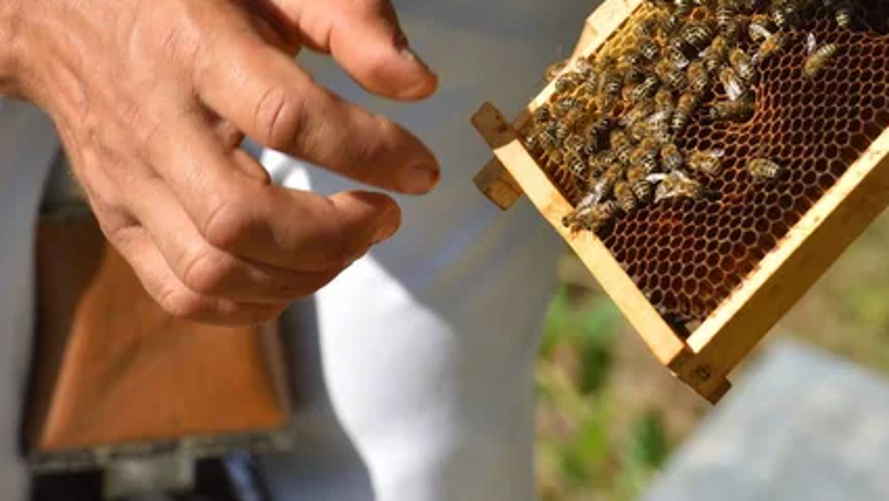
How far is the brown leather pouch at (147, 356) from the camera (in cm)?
106.4
